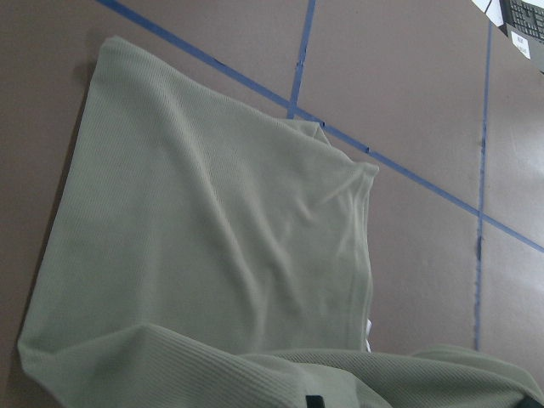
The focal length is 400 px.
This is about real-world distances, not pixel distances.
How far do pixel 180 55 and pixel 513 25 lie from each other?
987mm

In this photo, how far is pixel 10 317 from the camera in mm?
282

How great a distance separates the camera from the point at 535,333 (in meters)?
0.702

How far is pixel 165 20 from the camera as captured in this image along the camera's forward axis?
382 mm

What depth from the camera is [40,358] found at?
28.4cm

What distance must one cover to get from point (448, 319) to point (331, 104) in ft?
1.141

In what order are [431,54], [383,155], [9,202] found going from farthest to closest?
[431,54] > [383,155] > [9,202]

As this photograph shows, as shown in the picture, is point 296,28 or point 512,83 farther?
point 512,83

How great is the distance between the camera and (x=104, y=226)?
1.047ft

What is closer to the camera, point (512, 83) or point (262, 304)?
point (262, 304)

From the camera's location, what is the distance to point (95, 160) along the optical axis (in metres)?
0.326

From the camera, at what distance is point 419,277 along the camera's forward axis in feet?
1.785

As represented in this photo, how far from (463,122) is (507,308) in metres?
0.321

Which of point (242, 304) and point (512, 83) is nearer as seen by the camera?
point (242, 304)

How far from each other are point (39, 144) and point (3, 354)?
15.7 centimetres

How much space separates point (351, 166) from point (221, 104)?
0.184 meters

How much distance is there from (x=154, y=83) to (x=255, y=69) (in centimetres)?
12.4

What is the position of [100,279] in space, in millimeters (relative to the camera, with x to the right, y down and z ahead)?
(-135, 57, 311)

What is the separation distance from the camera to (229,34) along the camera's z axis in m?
0.422

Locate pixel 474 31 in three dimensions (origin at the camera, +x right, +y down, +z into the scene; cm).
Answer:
(37.6, -32.6, 73.3)

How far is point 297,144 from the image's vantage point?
444mm

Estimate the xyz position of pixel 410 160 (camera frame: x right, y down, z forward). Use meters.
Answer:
(0.198, -0.066, 0.570)

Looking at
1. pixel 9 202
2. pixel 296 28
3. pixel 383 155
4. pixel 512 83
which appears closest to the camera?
pixel 9 202
